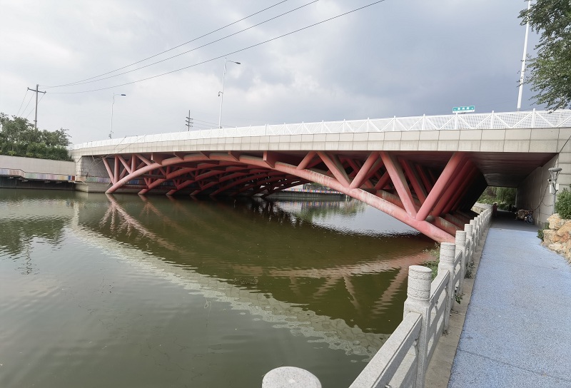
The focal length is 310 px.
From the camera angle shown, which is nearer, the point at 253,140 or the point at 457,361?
the point at 457,361

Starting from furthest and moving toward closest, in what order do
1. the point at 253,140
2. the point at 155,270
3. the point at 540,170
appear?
1. the point at 253,140
2. the point at 540,170
3. the point at 155,270

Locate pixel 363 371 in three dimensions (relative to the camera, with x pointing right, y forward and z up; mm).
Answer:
(497, 1943, -1131)

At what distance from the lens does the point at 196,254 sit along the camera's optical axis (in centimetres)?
1209

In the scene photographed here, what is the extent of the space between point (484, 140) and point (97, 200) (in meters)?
33.3

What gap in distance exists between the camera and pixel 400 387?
2301mm

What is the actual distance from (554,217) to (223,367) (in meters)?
11.5

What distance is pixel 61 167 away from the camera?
145 feet

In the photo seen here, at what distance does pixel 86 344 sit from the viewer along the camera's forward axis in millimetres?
5363

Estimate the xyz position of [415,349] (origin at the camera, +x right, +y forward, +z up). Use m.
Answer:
(1.22, 2.88, -1.47)

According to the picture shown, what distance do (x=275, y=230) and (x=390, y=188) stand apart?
10.7 metres

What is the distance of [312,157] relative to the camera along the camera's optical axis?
1958 centimetres

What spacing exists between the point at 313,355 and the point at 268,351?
80 cm

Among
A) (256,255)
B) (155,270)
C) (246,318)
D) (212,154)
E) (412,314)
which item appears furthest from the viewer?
(212,154)

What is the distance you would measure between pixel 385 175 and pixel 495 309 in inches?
551

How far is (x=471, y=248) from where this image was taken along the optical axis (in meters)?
7.44

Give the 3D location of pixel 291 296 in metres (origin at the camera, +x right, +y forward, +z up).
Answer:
(0.16, 8.21, -2.75)

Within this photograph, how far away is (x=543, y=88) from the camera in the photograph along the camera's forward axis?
45.1 ft

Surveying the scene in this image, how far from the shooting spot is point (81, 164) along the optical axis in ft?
144

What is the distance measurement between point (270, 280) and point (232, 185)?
35281mm

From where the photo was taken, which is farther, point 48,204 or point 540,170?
point 48,204

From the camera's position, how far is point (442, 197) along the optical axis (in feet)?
50.4

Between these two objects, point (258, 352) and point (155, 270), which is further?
point (155, 270)
